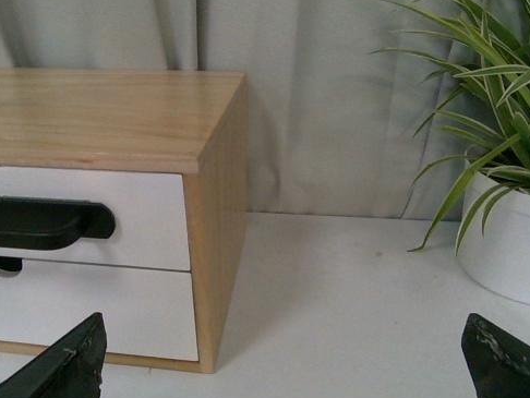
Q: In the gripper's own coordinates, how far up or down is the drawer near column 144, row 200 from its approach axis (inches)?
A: Move 2.5 inches down.
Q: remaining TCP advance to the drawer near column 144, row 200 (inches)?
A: Approximately 7.5 inches.
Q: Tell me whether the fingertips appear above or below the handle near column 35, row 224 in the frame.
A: In the frame, the fingertips are below the handle near column 35, row 224.
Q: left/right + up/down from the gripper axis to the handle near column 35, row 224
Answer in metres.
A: Move 0.148 metres left and 0.077 metres down.
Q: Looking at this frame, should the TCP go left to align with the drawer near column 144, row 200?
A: yes
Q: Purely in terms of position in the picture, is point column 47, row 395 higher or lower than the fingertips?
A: Point column 47, row 395 is lower in the picture.
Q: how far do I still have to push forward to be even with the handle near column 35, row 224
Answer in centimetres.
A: Close to 18.0 centimetres.
